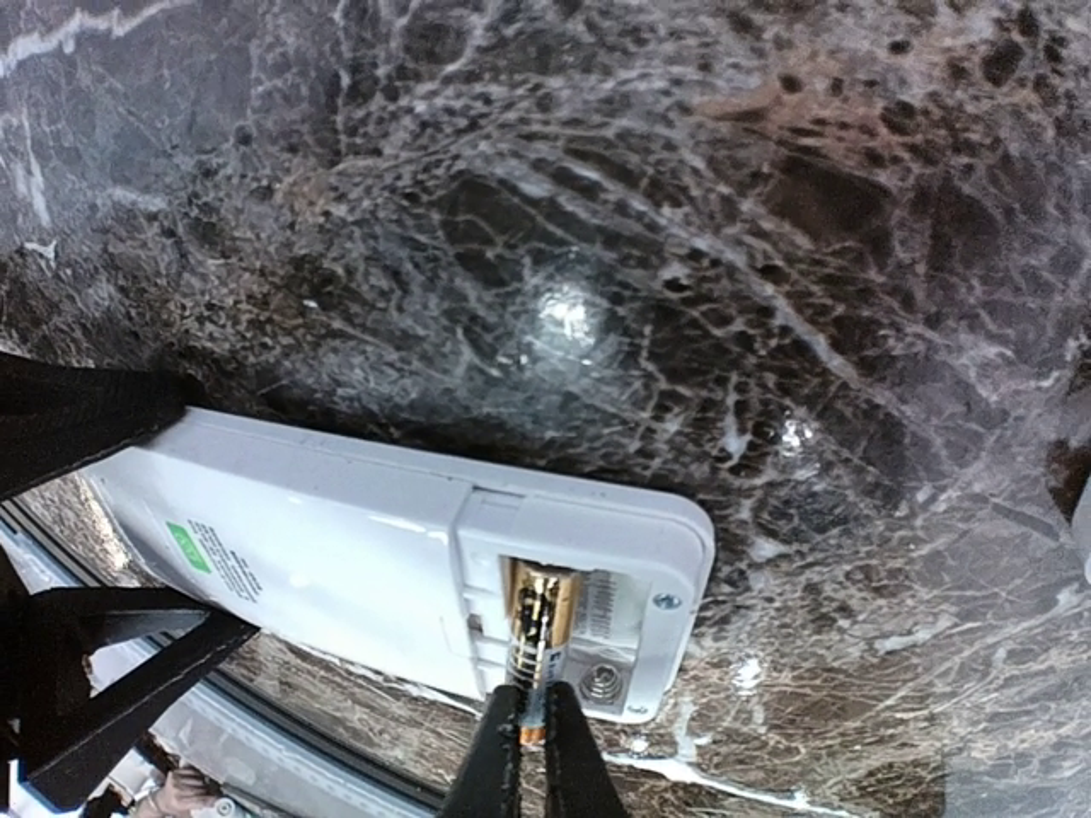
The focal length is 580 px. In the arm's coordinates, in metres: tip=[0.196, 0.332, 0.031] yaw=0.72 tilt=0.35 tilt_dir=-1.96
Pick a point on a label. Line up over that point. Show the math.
Label: pixel (198, 541)
Going straight down, the gripper lands at: (562, 622)
Gap right in the image ≈ -0.072 m
Gap up in the image ≈ 0.015 m
Image right, in the arm's axes = (cos(yaw), sin(yaw)) = (cos(0.72), sin(0.72)) = (0.752, 0.659)
Image up, in the arm's axes = (-sin(yaw), cos(yaw)) = (-0.659, 0.752)
Move = gap right × image right + gap up × image up = -0.072 × (0.752, 0.659) + 0.015 × (-0.659, 0.752) = (-0.064, -0.036) m
New position = tip + move = (0.196, 0.332) + (-0.064, -0.036) = (0.132, 0.296) m
Distance to move = √((-0.064)² + (-0.036)²) = 0.073 m
Lined up already (within 0.02 m)? 0.073 ≥ 0.02, so no
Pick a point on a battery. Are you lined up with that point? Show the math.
Battery: pixel (542, 592)
Going straight down, the gripper lands at: (562, 622)
Gap right in the image ≈ 0.000 m
Gap up in the image ≈ 0.028 m
Image right, in the arm's axes = (cos(yaw), sin(yaw)) = (cos(0.72), sin(0.72)) = (0.752, 0.659)
Image up, in the arm's axes = (-sin(yaw), cos(yaw)) = (-0.659, 0.752)
Move = gap right × image right + gap up × image up = 0.000 × (0.752, 0.659) + 0.028 × (-0.659, 0.752) = (-0.018, 0.021) m
New position = tip + move = (0.196, 0.332) + (-0.018, 0.021) = (0.178, 0.353) m
Distance to move = √((-0.018)² + 0.021²) = 0.028 m
Lined up (within 0.02 m)? 0.028 ≥ 0.02, so no
